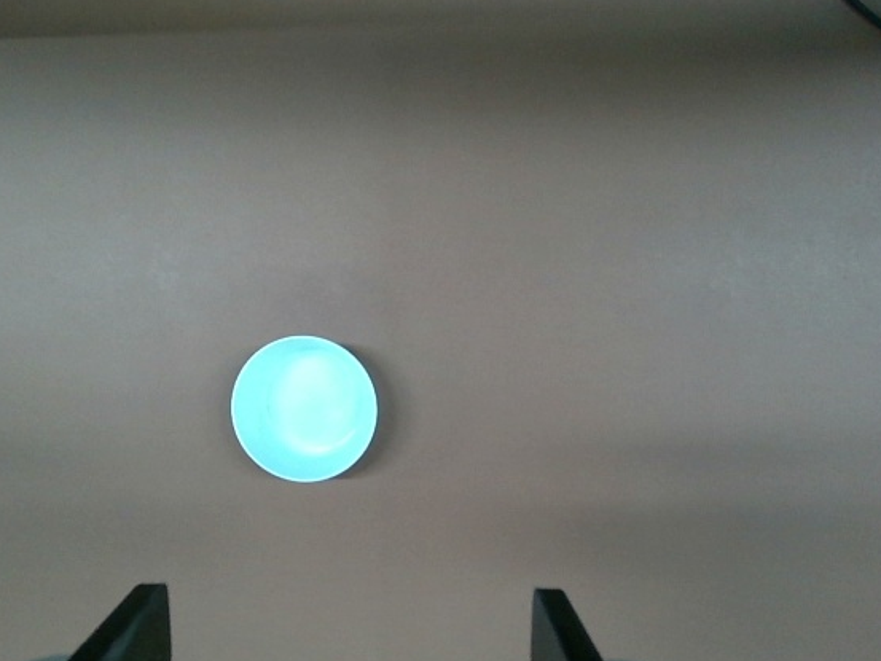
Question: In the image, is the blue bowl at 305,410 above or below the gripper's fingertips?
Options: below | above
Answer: above

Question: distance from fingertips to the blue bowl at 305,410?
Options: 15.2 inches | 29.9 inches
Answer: 15.2 inches

